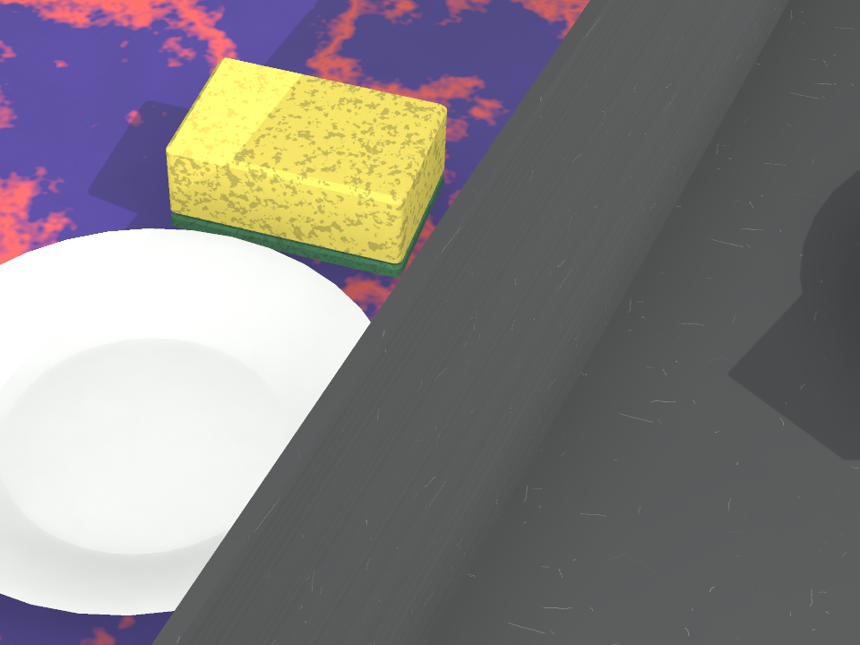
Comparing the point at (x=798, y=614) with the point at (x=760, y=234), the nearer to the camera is the point at (x=798, y=614).
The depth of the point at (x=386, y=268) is 719 mm.
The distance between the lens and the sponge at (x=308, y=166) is 706 mm.
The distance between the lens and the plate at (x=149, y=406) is 670 mm.
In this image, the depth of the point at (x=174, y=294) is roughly 697 mm.
